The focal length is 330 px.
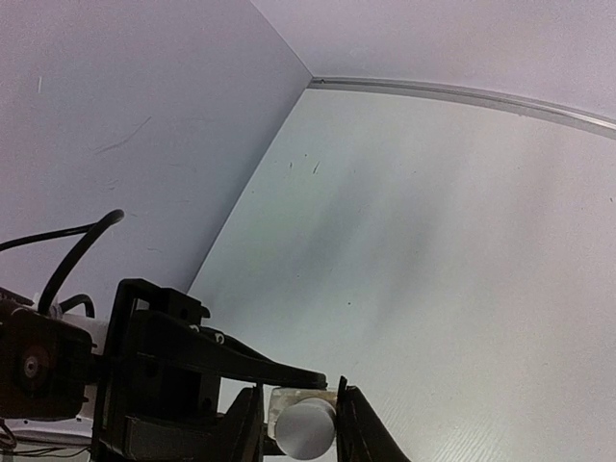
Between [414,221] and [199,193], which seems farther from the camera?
[199,193]

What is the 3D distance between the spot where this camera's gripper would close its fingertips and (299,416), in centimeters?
1.9

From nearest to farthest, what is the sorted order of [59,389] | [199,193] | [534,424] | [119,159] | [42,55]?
[59,389] < [534,424] < [42,55] < [119,159] < [199,193]

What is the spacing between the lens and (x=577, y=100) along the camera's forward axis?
0.35 m

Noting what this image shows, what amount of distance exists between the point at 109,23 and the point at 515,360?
2.468 feet

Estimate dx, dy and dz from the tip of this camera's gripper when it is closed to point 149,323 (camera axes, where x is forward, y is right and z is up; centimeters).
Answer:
(3.8, -6.9, 1.1)

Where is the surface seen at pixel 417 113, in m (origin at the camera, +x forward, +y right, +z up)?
(0.524, 0.200, 0.205)

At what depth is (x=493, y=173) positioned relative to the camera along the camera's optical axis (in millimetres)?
411

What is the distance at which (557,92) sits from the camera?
0.37 meters

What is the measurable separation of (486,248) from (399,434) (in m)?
0.26

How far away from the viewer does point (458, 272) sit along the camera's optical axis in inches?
15.46

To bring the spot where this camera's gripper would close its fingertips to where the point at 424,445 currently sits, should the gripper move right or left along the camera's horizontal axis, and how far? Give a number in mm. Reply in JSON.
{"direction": "right", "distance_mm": 148}

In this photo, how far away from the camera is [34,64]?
13.63 inches

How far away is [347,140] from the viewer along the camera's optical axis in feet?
1.92

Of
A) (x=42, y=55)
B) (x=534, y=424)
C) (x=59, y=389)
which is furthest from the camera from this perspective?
(x=42, y=55)

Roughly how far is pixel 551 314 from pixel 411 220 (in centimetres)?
23.3

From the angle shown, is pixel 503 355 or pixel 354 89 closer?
pixel 503 355

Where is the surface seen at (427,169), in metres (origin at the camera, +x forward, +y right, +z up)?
(0.473, 0.192, 0.094)

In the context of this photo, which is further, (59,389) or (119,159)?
(119,159)

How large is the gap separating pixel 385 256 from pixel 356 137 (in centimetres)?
23.8

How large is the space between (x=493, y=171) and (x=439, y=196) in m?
0.09

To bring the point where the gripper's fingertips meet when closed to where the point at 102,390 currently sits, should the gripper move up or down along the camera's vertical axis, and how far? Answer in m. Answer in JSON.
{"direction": "down", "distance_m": 0.024}

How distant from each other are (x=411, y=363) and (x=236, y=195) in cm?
49.4

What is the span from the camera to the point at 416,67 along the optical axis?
0.53m

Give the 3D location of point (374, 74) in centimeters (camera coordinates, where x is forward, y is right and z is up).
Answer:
(61.7, 15.1, 32.2)

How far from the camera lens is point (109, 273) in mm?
552

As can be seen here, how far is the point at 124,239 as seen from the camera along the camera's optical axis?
1.826ft
